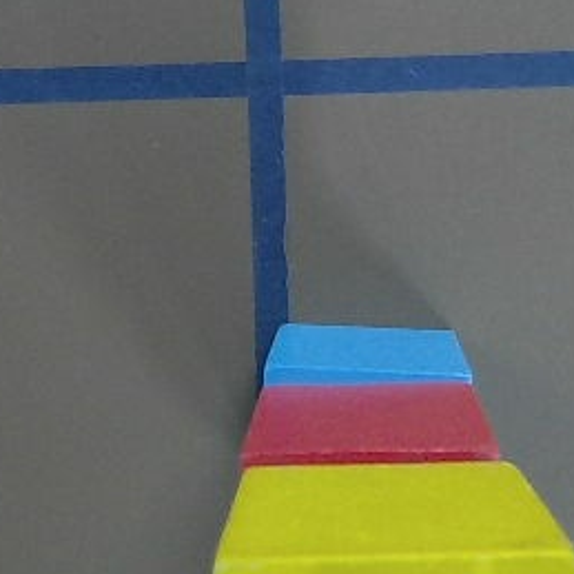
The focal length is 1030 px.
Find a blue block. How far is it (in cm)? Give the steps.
Location: (309, 351)
Endpoints: (269, 354), (464, 354)
Apparent size = 464 - 269 = 195 px
Real size: about 5.1 cm
Depth = focal length * real size / apparent size = 1030 * 5.1 / 195 = 26.9 cm
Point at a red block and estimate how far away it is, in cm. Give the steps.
Location: (357, 422)
Endpoints: (250, 426), (485, 420)
Apparent size = sqrt((485 - 250)^2 + (426 - 420)^2) = 235 px
Real size: about 5.0 cm
Depth = focal length * real size / apparent size = 1030 * 5.0 / 235 = 21.9 cm
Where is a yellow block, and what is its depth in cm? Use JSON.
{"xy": [357, 572], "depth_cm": 14.2}
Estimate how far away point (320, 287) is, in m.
0.296
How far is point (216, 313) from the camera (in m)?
0.297
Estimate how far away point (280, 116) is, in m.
0.294
